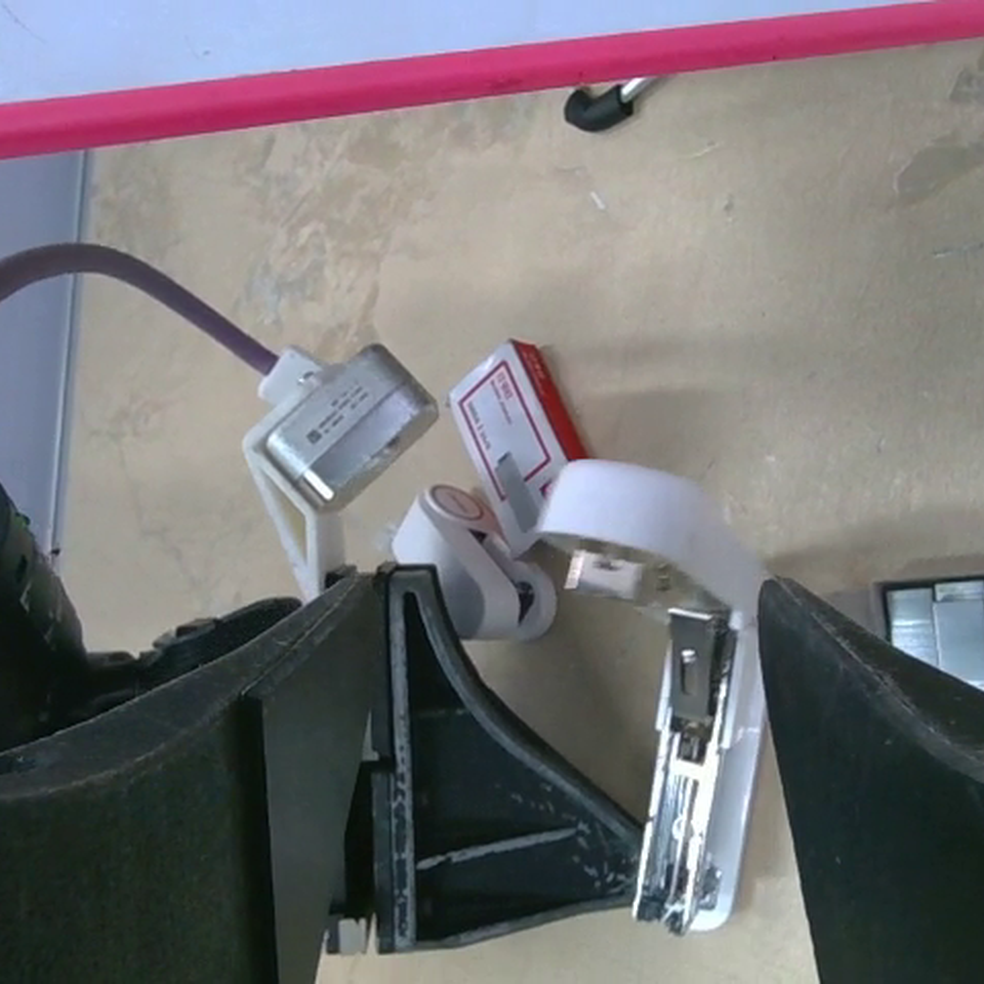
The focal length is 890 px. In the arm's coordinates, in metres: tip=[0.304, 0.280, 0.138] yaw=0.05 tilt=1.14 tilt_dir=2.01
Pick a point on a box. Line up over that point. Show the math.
Box: pixel (507, 408)
Where the gripper would land: (865, 597)
Error right in the image ~ -0.116 m
Error up in the image ~ 0.065 m
Image right, in the arm's axes = (cos(yaw), sin(yaw)) = (cos(0.05), sin(0.05)) = (0.999, 0.050)
Image up, in the arm's axes = (-sin(yaw), cos(yaw)) = (-0.050, 0.999)
Move = error right * image right + error up * image up = -0.116 * (0.999, 0.050) + 0.065 * (-0.050, 0.999) = (-0.119, 0.059) m
Goal = tip + move = (0.304, 0.280) + (-0.119, 0.059) = (0.185, 0.339) m
Length of the move = sqrt((-0.119)**2 + 0.059**2) = 0.133 m
Lined up before moving (within 0.02 m)? 0.133 >= 0.02, so no
